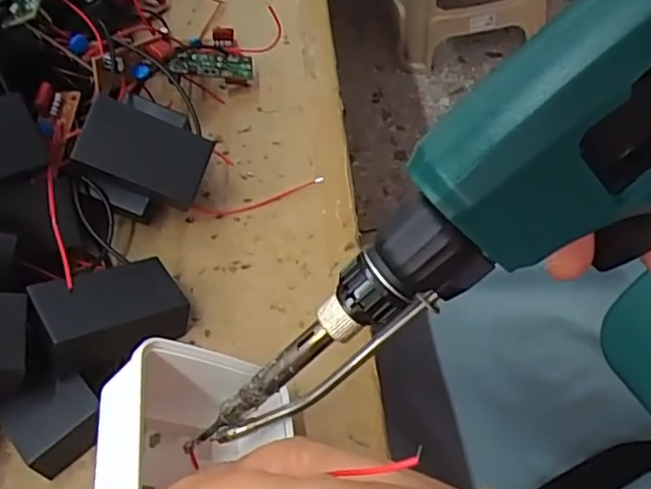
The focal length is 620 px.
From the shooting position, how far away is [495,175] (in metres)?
0.14

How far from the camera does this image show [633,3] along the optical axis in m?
0.14

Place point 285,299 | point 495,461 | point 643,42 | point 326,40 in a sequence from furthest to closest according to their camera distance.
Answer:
point 495,461
point 326,40
point 285,299
point 643,42

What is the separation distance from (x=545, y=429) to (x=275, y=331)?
0.791 ft

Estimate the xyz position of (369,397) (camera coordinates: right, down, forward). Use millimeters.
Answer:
(15, 52, 213)

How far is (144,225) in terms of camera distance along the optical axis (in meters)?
0.27

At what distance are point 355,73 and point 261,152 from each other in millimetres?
1279

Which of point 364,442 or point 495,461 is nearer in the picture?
point 364,442

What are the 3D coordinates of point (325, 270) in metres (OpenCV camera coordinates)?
(0.000, 0.010, 0.246)

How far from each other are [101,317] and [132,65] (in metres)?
0.12

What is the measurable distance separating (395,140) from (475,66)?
1.136ft

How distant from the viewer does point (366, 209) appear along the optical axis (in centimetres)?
128.0

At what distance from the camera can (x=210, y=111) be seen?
31.3 centimetres

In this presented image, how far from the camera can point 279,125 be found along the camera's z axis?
30.2 cm

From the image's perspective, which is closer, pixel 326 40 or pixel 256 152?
pixel 256 152

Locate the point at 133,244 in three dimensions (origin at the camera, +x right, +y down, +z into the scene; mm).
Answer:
(-83, 0, 268)

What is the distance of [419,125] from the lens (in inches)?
56.75

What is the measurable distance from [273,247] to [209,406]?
0.08 m

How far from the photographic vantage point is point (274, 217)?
0.873ft

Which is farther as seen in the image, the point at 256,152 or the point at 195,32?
the point at 195,32

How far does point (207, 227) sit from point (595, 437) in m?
0.28

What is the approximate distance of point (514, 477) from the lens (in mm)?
396

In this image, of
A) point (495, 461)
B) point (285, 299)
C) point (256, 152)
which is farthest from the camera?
point (495, 461)
